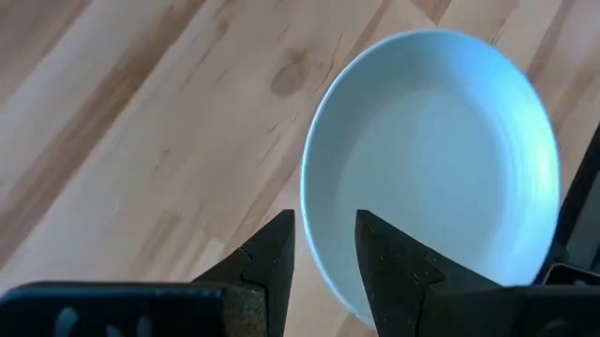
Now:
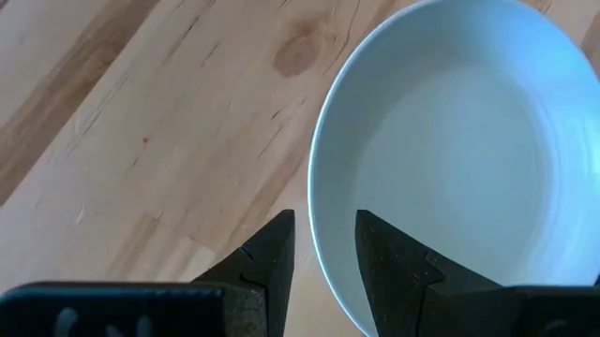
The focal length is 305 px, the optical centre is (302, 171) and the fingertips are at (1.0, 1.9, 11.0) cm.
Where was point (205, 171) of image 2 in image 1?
[215, 176]
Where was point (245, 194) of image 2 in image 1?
[248, 194]
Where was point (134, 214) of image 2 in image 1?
[156, 212]
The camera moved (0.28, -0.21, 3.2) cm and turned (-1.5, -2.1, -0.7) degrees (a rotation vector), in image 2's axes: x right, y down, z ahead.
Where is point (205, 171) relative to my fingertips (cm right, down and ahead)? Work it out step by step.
In image 1: (215, 176)
Lens distortion: small
Without the rotation = (215, 176) rotated by (1.5, 2.1, 0.7) degrees = (227, 167)
Disparity in x = 227 − 205 = 22 px
Pixels from centre = 227 − 302 = -75 px
Depth = (focal length × move right − pixels from centre × move ahead) / disparity = (305 × 0.28 − (-75) × 3.2) / 22 = (85.4 − (-240)) / 22 = 325.4 / 22 = 14.8 cm
Right of the camera = (x − centre x) × depth / focal length = (205 − 302) × 14.8 / 305 = -4.7 cm
Down from the camera = (y − centre y) × depth / focal length = (171 − 171) × 14.8 / 305 = 0.0 cm
Offset = (right, down, depth) − fingertips = (-4.7, 0.0, 14.8) − (1.0, 1.9, 11.0) = (-5.7, -1.9, 3.8) cm
Would the fingertips close on that exact spot? no
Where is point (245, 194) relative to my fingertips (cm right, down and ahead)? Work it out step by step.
In image 1: (248, 194)
Lens distortion: small
Without the rotation = (248, 194) rotated by (1.5, 2.1, 0.7) degrees = (259, 185)
Disparity in x = 259 − 245 = 14 px
Pixels from centre = 259 − 302 = -43 px
Depth = (focal length × move right − pixels from centre × move ahead) / disparity = (305 × 0.28 − (-43) × 3.2) / 14 = (85.4 − (-137.6)) / 14 = 223 / 14 = 15.9 cm
Right of the camera = (x − centre x) × depth / focal length = (245 − 302) × 15.9 / 305 = -3.0 cm
Down from the camera = (y − centre y) × depth / focal length = (194 − 171) × 15.9 / 305 = 1.2 cm
Offset = (right, down, depth) − fingertips = (-3.0, 1.2, 15.9) − (1.0, 1.9, 11.0) = (-4.0, -0.7, 4.9) cm
Would the fingertips close on that exact spot? no
